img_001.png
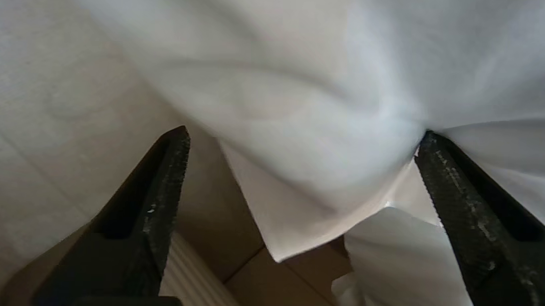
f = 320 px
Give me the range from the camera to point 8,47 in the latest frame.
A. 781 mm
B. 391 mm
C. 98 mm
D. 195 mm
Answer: B. 391 mm
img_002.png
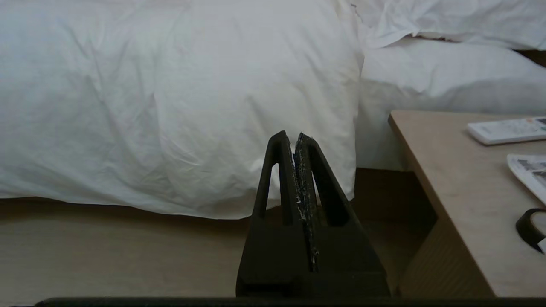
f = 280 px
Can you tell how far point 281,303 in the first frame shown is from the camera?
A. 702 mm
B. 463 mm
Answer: A. 702 mm
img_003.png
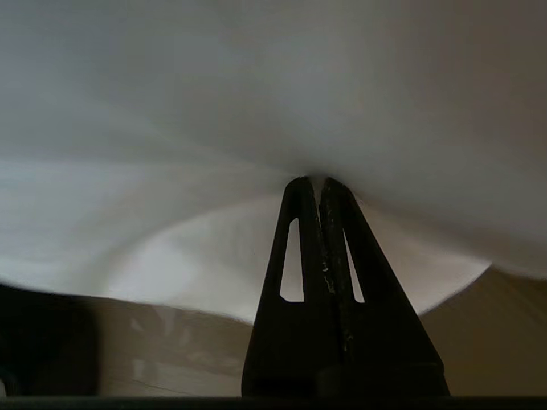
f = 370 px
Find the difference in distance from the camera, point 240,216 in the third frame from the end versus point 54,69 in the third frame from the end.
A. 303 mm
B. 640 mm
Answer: A. 303 mm
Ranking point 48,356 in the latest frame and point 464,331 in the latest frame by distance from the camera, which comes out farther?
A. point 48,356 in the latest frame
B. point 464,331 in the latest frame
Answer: A. point 48,356 in the latest frame
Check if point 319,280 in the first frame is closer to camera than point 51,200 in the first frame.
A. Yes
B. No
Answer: B. No
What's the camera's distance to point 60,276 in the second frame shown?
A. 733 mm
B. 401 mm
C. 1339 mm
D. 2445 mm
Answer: A. 733 mm
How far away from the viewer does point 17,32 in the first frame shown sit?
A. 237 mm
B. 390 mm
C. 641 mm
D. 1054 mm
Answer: B. 390 mm
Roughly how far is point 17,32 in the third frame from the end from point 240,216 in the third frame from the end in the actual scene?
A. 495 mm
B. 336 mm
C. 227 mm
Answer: A. 495 mm
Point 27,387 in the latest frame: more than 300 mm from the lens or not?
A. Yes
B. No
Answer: A. Yes
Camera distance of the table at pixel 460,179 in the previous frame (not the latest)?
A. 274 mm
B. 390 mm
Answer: B. 390 mm
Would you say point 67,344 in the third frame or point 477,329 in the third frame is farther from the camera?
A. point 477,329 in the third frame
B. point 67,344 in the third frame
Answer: B. point 67,344 in the third frame
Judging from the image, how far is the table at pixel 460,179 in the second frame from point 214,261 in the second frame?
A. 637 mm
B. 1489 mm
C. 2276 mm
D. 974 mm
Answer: A. 637 mm
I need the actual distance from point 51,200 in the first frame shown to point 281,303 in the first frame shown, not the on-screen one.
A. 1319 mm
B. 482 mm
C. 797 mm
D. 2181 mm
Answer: B. 482 mm
